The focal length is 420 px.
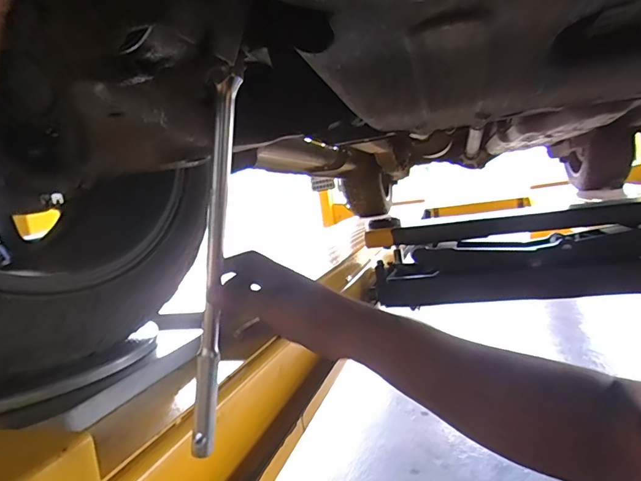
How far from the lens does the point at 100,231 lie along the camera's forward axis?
2.852ft

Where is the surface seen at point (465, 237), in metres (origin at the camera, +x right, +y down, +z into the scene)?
(0.443, -0.010, 1.249)

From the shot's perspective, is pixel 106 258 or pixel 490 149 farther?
pixel 490 149

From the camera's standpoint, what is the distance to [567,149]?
227.8 cm

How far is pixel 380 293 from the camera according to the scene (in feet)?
4.103

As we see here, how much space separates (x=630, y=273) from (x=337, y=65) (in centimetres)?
105.4

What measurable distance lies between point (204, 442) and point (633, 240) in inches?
48.14

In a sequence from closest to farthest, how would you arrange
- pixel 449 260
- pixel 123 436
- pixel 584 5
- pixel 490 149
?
pixel 584 5 < pixel 123 436 < pixel 449 260 < pixel 490 149

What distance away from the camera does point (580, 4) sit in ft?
0.760

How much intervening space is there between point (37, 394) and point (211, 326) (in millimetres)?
286

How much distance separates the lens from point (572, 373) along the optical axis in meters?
0.363

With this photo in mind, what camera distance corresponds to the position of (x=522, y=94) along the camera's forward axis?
1.300 feet

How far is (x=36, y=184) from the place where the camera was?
0.563m

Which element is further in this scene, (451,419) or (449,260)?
(449,260)

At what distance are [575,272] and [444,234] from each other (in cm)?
37.6

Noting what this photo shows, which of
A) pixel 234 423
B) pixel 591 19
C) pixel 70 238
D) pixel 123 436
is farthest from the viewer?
pixel 70 238

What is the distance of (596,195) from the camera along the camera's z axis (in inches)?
89.29

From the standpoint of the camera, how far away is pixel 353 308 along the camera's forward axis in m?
0.367

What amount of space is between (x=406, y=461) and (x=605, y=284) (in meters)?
0.851

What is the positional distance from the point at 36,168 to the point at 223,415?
1.270 ft

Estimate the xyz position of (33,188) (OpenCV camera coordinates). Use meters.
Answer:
(-0.354, -0.064, 0.558)

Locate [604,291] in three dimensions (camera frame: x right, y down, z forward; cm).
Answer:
(71.8, 12.8, 100.9)
